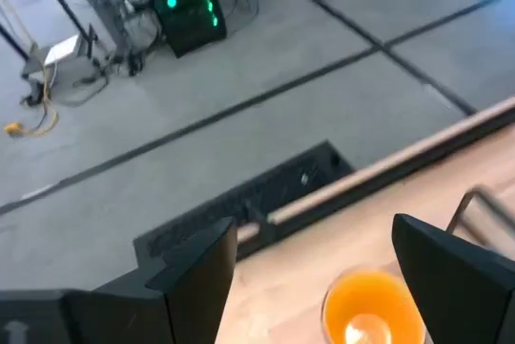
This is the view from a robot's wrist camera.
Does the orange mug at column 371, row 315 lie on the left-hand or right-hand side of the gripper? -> From what I can see, right.
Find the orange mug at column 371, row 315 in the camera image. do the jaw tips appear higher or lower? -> In the camera image, the jaw tips appear higher than the orange mug at column 371, row 315.
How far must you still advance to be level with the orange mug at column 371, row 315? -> Roughly 4.9in ahead of the tips.
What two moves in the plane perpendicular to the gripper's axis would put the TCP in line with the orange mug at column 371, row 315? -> It's 2.7in right and 6.4in down in the gripper's frame.
